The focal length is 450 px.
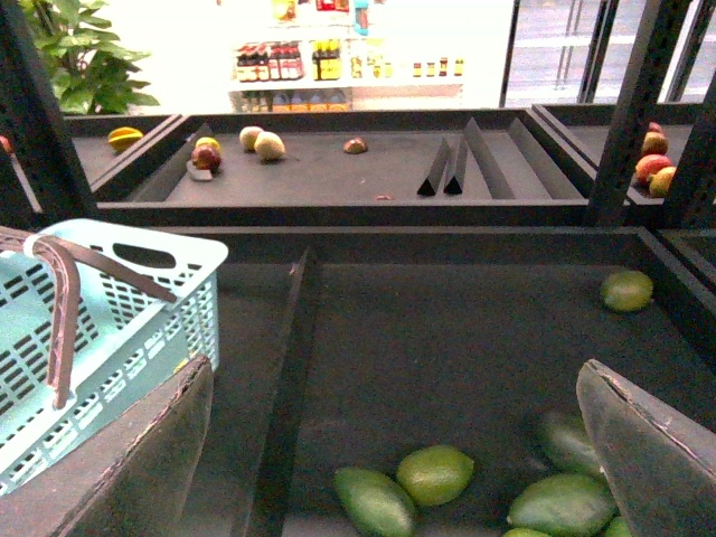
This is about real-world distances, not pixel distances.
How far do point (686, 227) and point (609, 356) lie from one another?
13.76 inches

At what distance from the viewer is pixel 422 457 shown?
1.577ft

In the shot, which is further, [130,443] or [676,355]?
[676,355]

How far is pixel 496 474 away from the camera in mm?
498

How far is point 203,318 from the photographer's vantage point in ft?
1.861

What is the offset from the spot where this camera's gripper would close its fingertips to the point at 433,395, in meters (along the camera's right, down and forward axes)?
(0.094, 0.142, 0.504)

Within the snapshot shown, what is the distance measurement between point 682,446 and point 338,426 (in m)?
0.534

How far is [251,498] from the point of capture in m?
0.410

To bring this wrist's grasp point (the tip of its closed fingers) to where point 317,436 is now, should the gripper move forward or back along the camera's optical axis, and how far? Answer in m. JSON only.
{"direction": "forward", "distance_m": 0.459}

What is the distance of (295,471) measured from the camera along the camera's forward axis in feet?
1.705

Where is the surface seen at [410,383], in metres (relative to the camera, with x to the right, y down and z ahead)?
(0.073, 0.154, 0.631)

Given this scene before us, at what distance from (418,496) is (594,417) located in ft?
1.359

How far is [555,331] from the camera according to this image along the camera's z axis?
2.313ft

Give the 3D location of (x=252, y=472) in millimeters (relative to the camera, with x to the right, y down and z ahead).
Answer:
(-104, 194, 433)

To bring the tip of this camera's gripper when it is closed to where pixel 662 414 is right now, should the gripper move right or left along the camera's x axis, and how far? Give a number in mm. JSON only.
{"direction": "right", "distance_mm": 48}

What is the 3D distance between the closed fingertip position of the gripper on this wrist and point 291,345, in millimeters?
518

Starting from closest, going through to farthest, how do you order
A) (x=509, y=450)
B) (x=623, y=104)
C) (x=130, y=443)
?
1. (x=130, y=443)
2. (x=509, y=450)
3. (x=623, y=104)

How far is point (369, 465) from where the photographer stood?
1.713 ft

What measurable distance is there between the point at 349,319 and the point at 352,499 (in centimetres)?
34.1

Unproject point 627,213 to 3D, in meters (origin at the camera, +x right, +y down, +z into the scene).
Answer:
(0.512, -0.116, 0.843)

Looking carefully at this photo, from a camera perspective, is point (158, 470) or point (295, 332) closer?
point (158, 470)

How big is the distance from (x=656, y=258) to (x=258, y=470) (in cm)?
71.5

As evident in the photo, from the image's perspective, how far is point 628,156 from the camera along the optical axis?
2.503ft

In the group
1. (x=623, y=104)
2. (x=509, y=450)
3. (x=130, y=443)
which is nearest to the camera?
(x=130, y=443)

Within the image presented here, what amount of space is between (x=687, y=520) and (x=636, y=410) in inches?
0.70

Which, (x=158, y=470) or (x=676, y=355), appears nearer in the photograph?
(x=158, y=470)

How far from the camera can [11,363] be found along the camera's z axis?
59.7 cm
